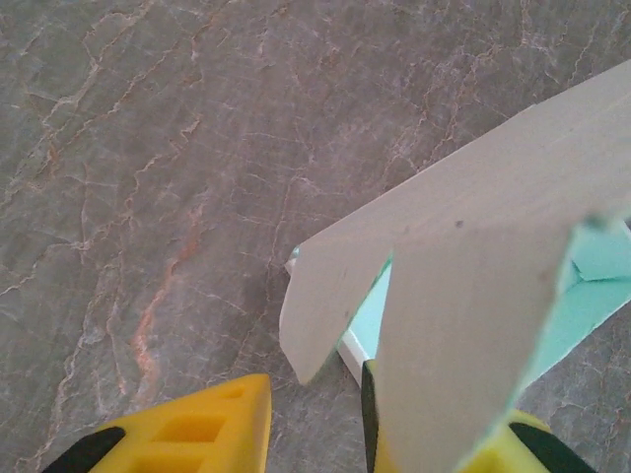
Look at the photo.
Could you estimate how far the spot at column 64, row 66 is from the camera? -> The spot at column 64, row 66 sits about 21 cm away.
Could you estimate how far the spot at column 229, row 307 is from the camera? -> The spot at column 229, row 307 sits about 21 cm away.
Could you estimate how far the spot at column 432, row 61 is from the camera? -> The spot at column 432, row 61 sits about 24 cm away.
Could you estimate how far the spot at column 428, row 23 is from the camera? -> The spot at column 428, row 23 sits about 24 cm away.
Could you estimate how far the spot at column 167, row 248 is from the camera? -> The spot at column 167, row 248 sits about 21 cm away.
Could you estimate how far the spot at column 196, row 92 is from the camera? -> The spot at column 196, row 92 sits about 22 cm away.
